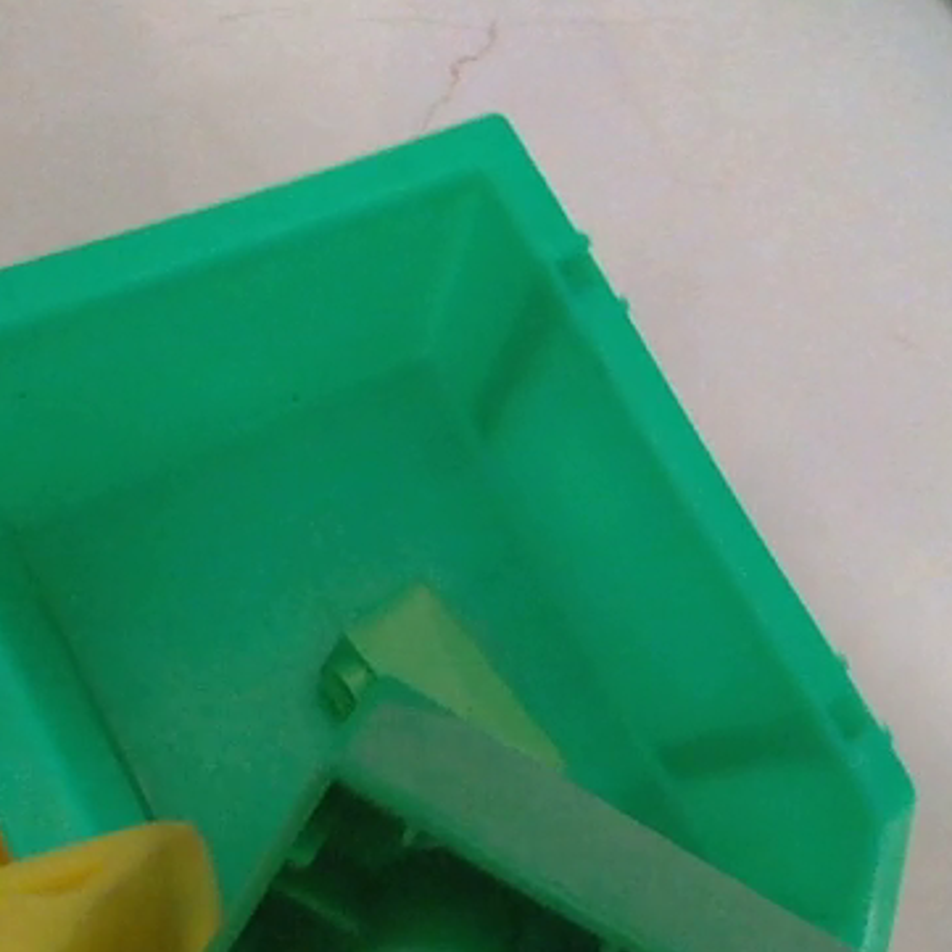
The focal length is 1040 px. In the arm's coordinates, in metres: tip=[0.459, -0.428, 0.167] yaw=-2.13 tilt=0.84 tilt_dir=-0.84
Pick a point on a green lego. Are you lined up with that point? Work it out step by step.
Green lego: pixel (615, 876)
Spot straight below the gripper: (606, 877)
Error right in the image ~ -0.004 m
Error up in the image ~ 0.000 m
Image right, in the arm's axes = (cos(yaw), sin(yaw)) = (cos(-2.13), sin(-2.13)) = (-0.531, -0.848)
Image up, in the arm's axes = (-sin(yaw), cos(yaw)) = (0.848, -0.531)
Move = error right * image right + error up * image up = -0.004 * (-0.531, -0.848) + 0.000 * (0.848, -0.531) = (0.002, 0.003) m
Target = tip + move = (0.459, -0.428) + (0.002, 0.003) = (0.461, -0.425) m
Distance to move = sqrt(0.002**2 + 0.003**2) = 0.004 m
Lined up (within 0.02 m)? 0.004 < 0.02, so yes
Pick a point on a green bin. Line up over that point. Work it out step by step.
Green bin: pixel (143, 265)
Spot straight below the gripper: (606, 877)
Error right in the image ~ -0.057 m
Error up in the image ~ 0.091 m
Image right, in the arm's axes = (cos(yaw), sin(yaw)) = (cos(-2.13), sin(-2.13)) = (-0.531, -0.848)
Image up, in the arm's axes = (-sin(yaw), cos(yaw)) = (0.848, -0.531)
Move = error right * image right + error up * image up = -0.057 * (-0.531, -0.848) + 0.091 * (0.848, -0.531) = (0.107, 0.000) m
Target = tip + move = (0.459, -0.428) + (0.107, 0.000) = (0.566, -0.428) m
Distance to move = sqrt(0.107**2 + 0.000**2) = 0.107 m
Already lined up (within 0.02 m)? 0.107 >= 0.02, so no
